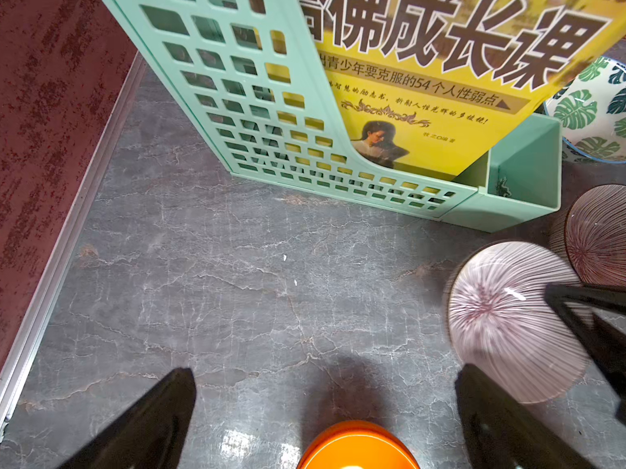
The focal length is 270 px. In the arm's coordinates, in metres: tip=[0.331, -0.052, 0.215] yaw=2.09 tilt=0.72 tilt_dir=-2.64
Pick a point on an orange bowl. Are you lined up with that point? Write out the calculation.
Orange bowl: at (355, 444)
Going straight down, the gripper lands at: (321, 324)
Error right in the image ~ 0.027 m
Error up in the image ~ -0.081 m
Image right, in the arm's axes = (cos(yaw), sin(yaw)) = (cos(2.09), sin(2.09)) = (-0.496, 0.868)
Image up, in the arm's axes = (-sin(yaw), cos(yaw)) = (-0.868, -0.496)
Move = error right * image right + error up * image up = 0.027 * (-0.496, 0.868) + (-0.081) * (-0.868, -0.496) = (0.057, 0.064) m
Target = tip + move = (0.331, -0.052) + (0.057, 0.064) = (0.388, 0.012) m
Length of the move = sqrt(0.057**2 + 0.064**2) = 0.086 m
Lined up (within 0.02 m)? 0.086 >= 0.02, so no
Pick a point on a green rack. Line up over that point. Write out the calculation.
Green rack: at (217, 44)
Going straight down, the gripper lands at: (321, 324)
Error right in the image ~ -0.058 m
Error up in the image ~ 0.152 m
Image right, in the arm's axes = (cos(yaw), sin(yaw)) = (cos(2.09), sin(2.09)) = (-0.496, 0.868)
Image up, in the arm's axes = (-sin(yaw), cos(yaw)) = (-0.868, -0.496)
Move = error right * image right + error up * image up = -0.058 * (-0.496, 0.868) + 0.152 * (-0.868, -0.496) = (-0.103, -0.126) m
Target = tip + move = (0.331, -0.052) + (-0.103, -0.126) = (0.228, -0.178) m
Length of the move = sqrt((-0.103)**2 + (-0.126)**2) = 0.163 m
Lined up before the move (within 0.02 m)? 0.163 >= 0.02, so no
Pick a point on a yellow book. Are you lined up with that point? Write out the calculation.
Yellow book: at (444, 61)
Going straight down, the gripper lands at: (321, 324)
Error right in the image ~ 0.064 m
Error up in the image ~ 0.140 m
Image right, in the arm's axes = (cos(yaw), sin(yaw)) = (cos(2.09), sin(2.09)) = (-0.496, 0.868)
Image up, in the arm's axes = (-sin(yaw), cos(yaw)) = (-0.868, -0.496)
Move = error right * image right + error up * image up = 0.064 * (-0.496, 0.868) + 0.140 * (-0.868, -0.496) = (-0.153, -0.014) m
Target = tip + move = (0.331, -0.052) + (-0.153, -0.014) = (0.178, -0.066) m
Length of the move = sqrt((-0.153)**2 + (-0.014)**2) = 0.154 m
Lined up (within 0.02 m)? 0.154 >= 0.02, so no
